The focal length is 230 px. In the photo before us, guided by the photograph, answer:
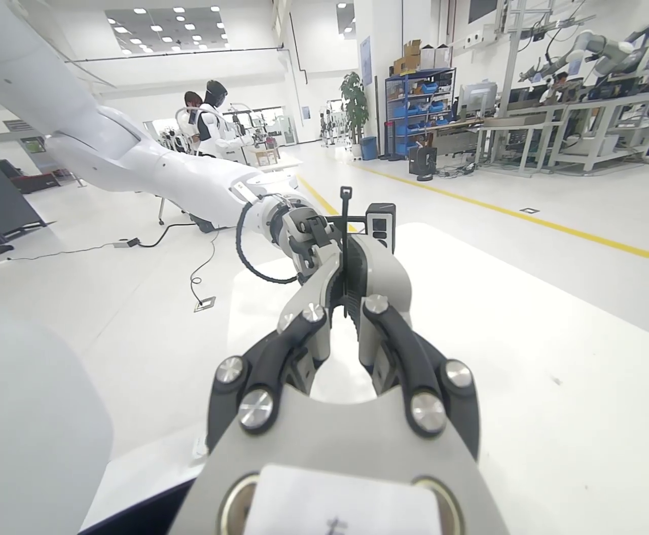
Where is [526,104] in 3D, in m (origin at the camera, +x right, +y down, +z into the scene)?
(2.663, -2.133, 3.293)

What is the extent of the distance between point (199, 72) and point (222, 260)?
5.938 metres

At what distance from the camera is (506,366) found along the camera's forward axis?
1.008 feet

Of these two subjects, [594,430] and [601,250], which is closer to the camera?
[594,430]

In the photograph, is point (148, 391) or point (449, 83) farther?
point (449, 83)

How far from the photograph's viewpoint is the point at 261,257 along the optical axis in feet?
6.650

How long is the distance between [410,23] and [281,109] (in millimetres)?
3581

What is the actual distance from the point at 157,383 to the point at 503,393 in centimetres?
147.8

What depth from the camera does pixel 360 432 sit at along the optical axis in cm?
5.3

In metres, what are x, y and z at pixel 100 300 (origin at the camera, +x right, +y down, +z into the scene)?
(-1.911, 0.392, 1.769)

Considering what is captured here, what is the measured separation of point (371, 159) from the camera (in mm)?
5151

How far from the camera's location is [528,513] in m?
0.194

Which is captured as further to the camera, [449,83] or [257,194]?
[449,83]

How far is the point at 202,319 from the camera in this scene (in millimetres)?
1465

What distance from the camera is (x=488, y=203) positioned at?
95.85 inches

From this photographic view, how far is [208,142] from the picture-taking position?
89.72 inches

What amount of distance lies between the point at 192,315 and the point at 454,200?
279.2 centimetres

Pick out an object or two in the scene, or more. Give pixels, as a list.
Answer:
- thin black strap [346,226]
